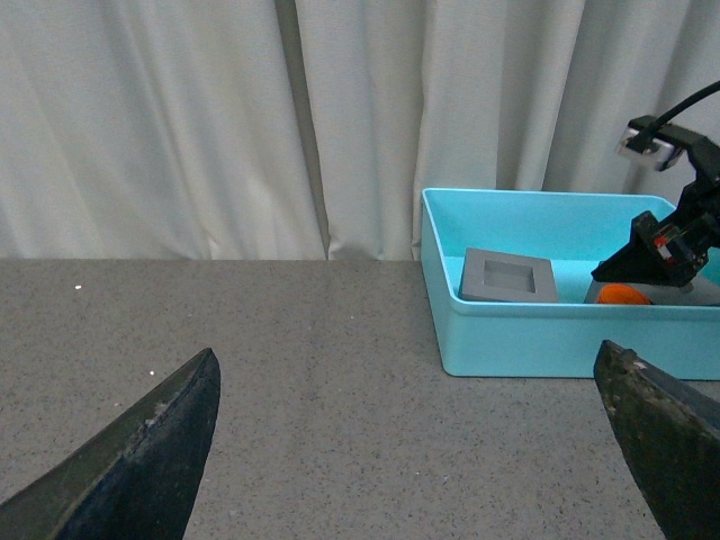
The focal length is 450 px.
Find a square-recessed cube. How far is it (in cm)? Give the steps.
Position in the image: (496, 276)
Opposite edges: (463, 273), (554, 286)
Span in the image = √((554 − 463)² + (286 − 273)²) = 92 px
Real span ≈ 9.0 cm
Depth = focal length × real span / span in the image = 450 × 9.0 / 92 = 44.0 cm
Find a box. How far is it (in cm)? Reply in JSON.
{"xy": [574, 230], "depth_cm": 61.2}
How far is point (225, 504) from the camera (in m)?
0.340
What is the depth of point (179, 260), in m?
0.622
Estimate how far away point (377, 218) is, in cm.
59.7
